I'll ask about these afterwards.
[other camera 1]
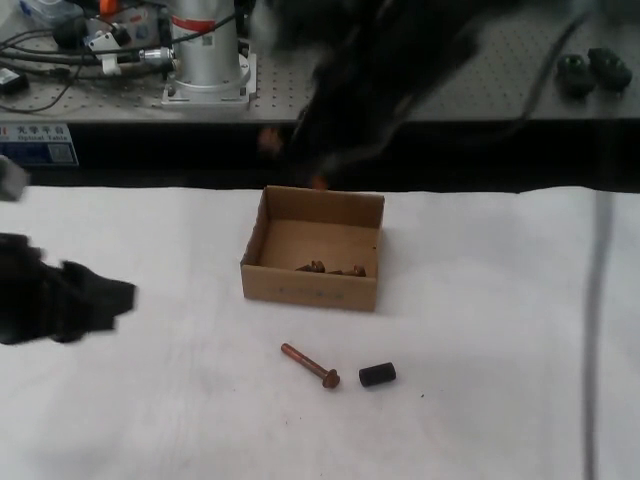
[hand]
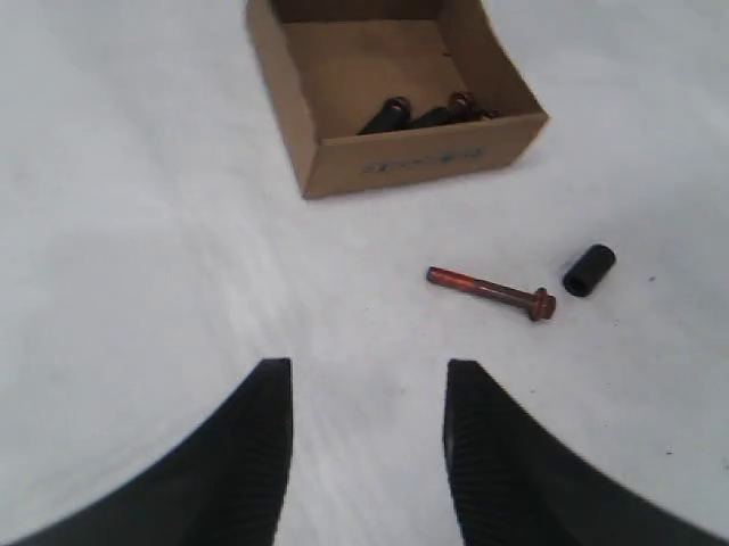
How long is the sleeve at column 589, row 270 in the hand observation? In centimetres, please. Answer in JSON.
{"result_cm": 3.7}
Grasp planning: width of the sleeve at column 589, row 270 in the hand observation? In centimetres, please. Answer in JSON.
{"result_cm": 1.8}
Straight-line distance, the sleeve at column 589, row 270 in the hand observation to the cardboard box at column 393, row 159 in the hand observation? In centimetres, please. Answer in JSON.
{"result_cm": 13.2}
